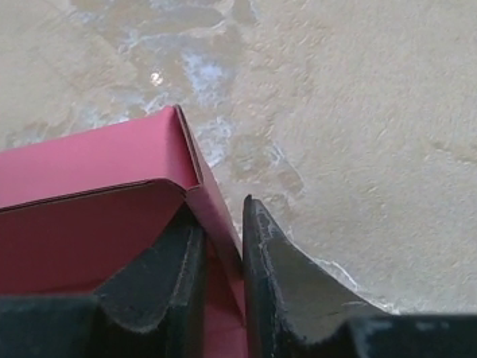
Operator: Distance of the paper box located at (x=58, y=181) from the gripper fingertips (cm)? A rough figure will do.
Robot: 5
